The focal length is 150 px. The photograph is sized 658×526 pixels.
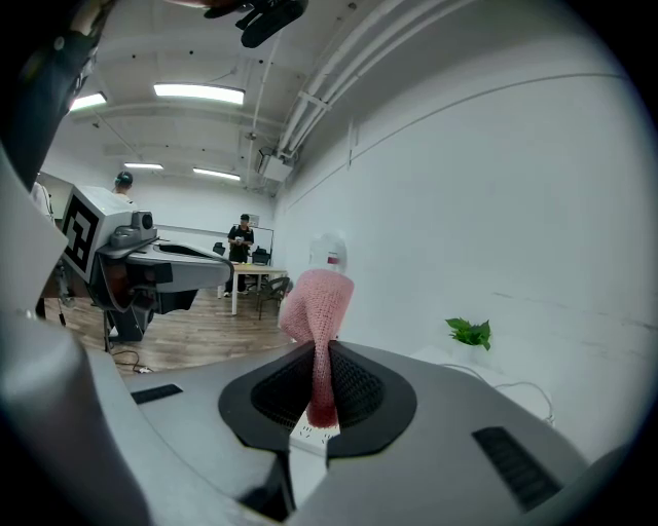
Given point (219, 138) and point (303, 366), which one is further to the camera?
point (219, 138)

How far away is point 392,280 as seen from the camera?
94.5 cm

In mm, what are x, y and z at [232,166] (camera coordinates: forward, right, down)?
(3582, -2638, -2746)

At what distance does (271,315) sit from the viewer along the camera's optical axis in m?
2.544

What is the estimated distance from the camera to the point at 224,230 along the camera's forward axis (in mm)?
4477

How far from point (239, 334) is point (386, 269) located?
1927 millimetres

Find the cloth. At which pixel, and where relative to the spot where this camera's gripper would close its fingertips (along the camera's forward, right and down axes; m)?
[319,298], offset (0.016, 0.001, -0.026)

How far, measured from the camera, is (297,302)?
124 mm

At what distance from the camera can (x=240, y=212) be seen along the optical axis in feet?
15.173

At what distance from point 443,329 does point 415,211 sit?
26.29 inches

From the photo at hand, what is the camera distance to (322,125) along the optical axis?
2.285 m

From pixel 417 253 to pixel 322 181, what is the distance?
174.3 cm

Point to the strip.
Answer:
[308, 437]

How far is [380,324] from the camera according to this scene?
978mm

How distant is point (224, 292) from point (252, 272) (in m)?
1.237

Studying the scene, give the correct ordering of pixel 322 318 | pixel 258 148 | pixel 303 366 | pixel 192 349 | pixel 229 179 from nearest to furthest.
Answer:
pixel 303 366 → pixel 322 318 → pixel 192 349 → pixel 258 148 → pixel 229 179

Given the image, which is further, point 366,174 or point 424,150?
point 366,174

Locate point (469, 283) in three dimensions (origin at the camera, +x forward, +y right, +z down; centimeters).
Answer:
(55.6, 64.2, 8.4)

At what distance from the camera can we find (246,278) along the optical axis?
3.906 meters
